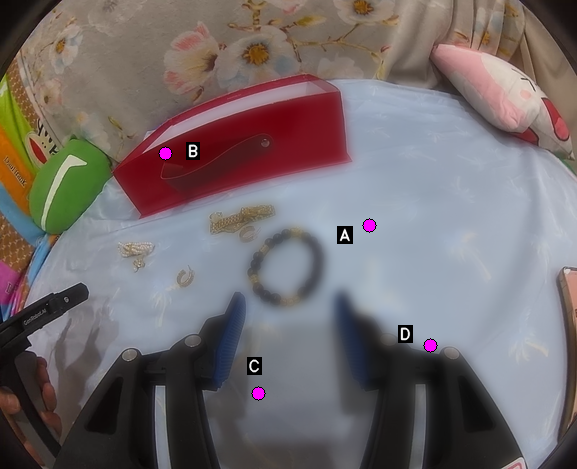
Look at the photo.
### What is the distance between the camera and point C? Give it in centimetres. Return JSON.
{"answer_cm": 11.2}

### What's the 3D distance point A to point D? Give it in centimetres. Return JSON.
{"answer_cm": 11.0}

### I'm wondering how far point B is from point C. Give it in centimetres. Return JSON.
{"answer_cm": 27.2}

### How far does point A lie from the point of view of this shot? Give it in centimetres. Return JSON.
{"answer_cm": 18.2}

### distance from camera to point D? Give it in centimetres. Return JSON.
{"answer_cm": 10.6}

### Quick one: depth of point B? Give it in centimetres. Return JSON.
{"answer_cm": 23.2}

